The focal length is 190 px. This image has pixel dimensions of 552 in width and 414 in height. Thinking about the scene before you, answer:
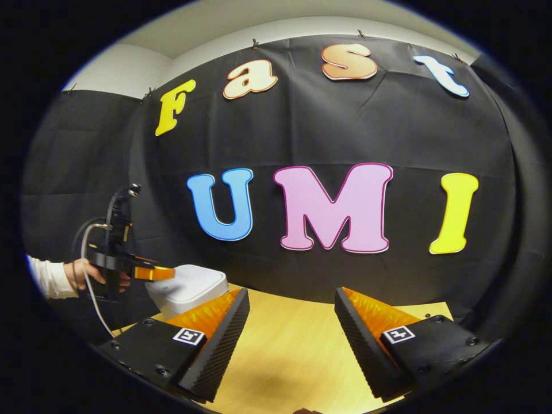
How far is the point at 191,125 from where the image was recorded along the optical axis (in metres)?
0.679

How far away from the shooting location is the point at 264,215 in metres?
0.628

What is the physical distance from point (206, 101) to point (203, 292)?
804 millimetres

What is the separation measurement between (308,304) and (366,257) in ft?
1.089

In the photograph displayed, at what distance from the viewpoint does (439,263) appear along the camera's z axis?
15.77 inches

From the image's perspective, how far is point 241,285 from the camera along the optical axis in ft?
2.625

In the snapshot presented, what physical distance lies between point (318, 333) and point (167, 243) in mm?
895

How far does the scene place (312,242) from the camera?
0.573 meters

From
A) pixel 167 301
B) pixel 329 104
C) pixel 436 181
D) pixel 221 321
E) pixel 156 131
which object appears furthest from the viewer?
pixel 156 131

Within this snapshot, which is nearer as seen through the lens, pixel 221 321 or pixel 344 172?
pixel 221 321

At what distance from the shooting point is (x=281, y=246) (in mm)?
633

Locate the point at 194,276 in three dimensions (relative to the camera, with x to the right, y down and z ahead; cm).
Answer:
(-24.6, 22.9, 46.6)

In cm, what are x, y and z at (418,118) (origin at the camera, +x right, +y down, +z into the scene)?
(40.9, -30.7, 35.1)

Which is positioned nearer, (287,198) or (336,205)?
(336,205)

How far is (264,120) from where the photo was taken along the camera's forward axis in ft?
1.834

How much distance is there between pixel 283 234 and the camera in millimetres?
616

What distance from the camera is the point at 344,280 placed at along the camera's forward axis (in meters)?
0.569

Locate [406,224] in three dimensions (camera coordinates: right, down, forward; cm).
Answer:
(38.3, 5.6, 43.3)

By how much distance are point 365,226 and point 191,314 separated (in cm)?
50.8

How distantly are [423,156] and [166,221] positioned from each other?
116.9 cm

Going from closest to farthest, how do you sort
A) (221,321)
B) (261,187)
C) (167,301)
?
(221,321) < (167,301) < (261,187)

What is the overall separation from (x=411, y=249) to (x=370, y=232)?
164mm

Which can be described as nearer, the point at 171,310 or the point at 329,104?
the point at 171,310
